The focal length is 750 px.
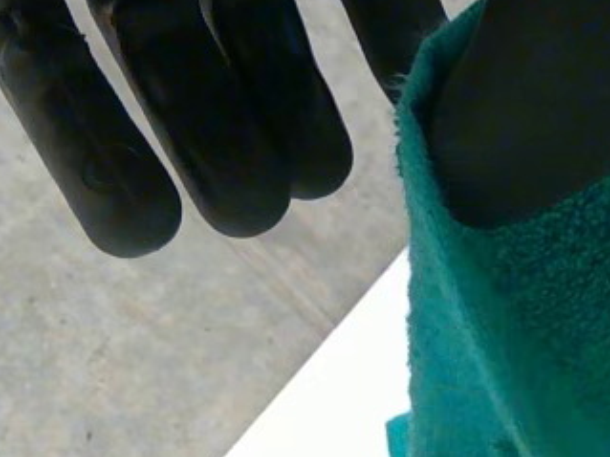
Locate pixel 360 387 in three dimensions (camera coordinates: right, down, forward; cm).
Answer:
(4.1, 11.7, 55.2)

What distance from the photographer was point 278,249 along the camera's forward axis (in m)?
0.685

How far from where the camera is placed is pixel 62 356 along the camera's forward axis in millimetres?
620

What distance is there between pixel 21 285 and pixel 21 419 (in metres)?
0.108

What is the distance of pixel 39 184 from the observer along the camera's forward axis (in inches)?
24.58

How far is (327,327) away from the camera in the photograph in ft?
2.274

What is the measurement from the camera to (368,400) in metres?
0.523

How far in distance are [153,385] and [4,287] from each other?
14.5cm

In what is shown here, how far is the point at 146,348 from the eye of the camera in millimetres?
641

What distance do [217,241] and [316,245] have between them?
0.306ft

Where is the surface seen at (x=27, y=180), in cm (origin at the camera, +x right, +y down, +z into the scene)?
(-22.7, -3.9, 62.2)

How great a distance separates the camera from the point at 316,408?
1.909 ft

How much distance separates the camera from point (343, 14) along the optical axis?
723mm

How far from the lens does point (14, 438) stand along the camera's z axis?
604 millimetres

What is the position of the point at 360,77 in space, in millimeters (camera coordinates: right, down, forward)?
(54, -145, 725)
